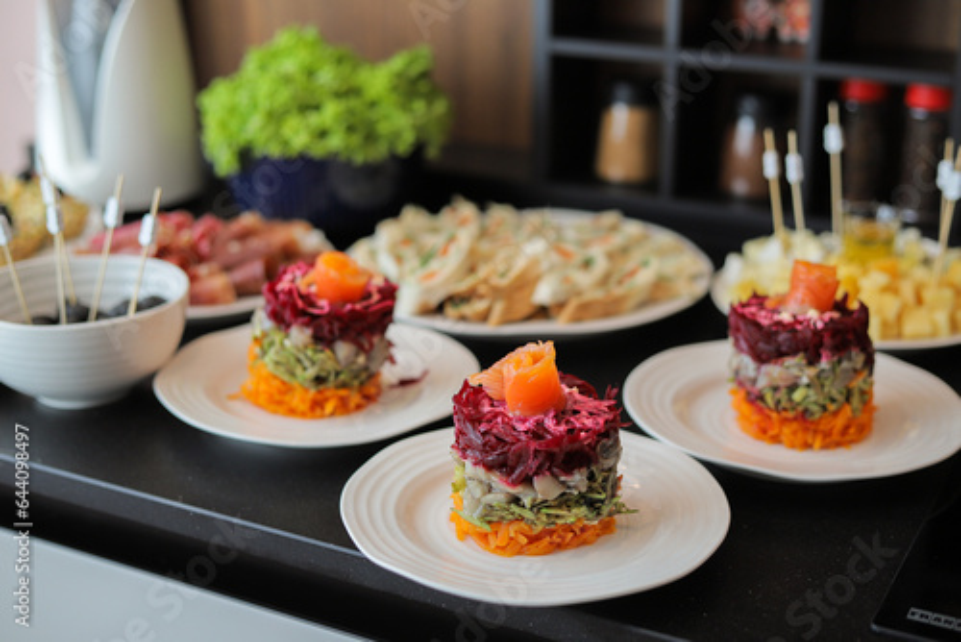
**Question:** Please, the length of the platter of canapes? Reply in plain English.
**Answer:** Best guess, 0.26 m.

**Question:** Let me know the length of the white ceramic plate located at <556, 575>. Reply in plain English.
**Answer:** That's around 0.21 m.

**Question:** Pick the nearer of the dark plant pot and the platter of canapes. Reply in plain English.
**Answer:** The platter of canapes, by the look of it.

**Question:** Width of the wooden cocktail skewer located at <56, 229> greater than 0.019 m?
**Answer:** no

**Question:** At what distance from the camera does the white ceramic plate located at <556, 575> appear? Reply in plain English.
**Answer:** The depth is 0.96 m.

